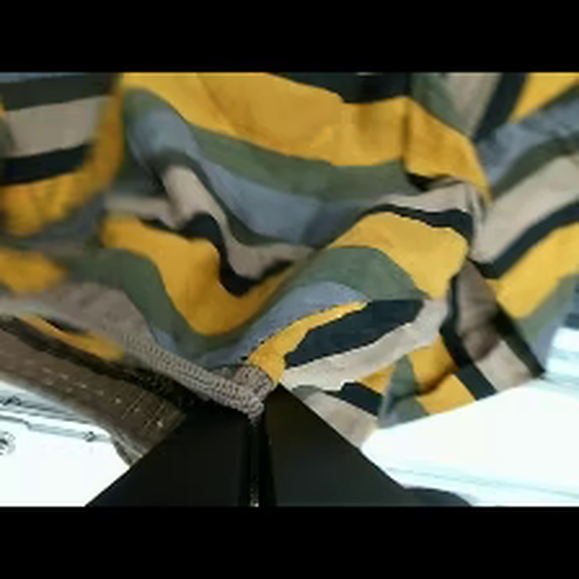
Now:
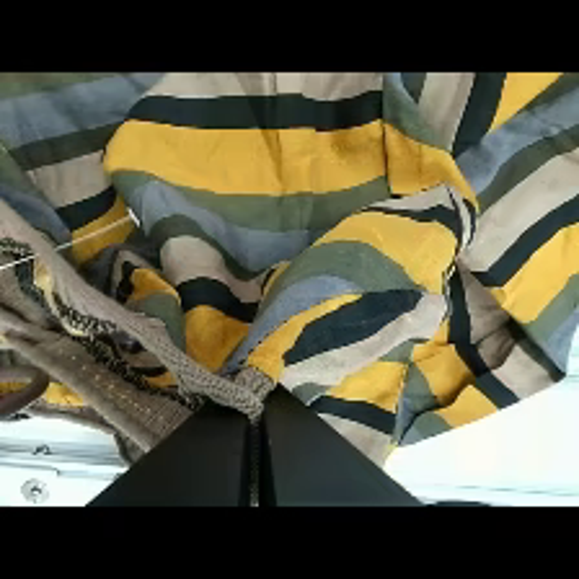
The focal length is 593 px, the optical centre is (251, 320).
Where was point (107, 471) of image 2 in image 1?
[79, 429]
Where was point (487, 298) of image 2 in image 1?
[479, 291]
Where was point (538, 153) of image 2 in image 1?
[546, 152]
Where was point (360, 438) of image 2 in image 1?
[345, 417]
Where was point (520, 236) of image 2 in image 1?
[522, 231]
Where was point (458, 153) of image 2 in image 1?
[478, 140]
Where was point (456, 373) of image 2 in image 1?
[440, 362]
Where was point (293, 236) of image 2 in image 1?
[304, 204]
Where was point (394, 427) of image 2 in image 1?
[378, 407]
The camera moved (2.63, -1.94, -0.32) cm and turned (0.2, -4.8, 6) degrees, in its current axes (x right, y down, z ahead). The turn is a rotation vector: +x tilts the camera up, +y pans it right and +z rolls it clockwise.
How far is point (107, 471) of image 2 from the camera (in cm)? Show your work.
Same point in image 1: (79, 429)
Lens distortion: small
With the camera's turn undone = (79, 429) rotated by (-0.2, 4.8, -6) degrees = (144, 443)
Parallax in x = 144 - 107 = 37 px
Pixels from centre = 144 - 251 = -107 px
Depth = (focal length × move right - pixels from centre × move ahead) / parallax = (593 × 2.63 - (-107) × (-0.32)) / 37 = (1559.59 - 34.24) / 37 = 1525.35 / 37 = 41.2 cm
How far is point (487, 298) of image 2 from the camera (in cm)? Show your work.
Same point in image 1: (479, 291)
Lens distortion: small
With the camera's turn undone = (479, 291) rotated by (-0.2, 4.8, -6) degrees = (534, 265)
Parallax in x = 534 - 487 = 47 px
Pixels from centre = 534 - 251 = 283 px
Depth = (focal length × move right - pixels from centre × move ahead) / parallax = (593 × 2.63 - 283 × (-0.32)) / 47 = (1559.59 - (-90.56)) / 47 = 1650.15 / 47 = 35.1 cm
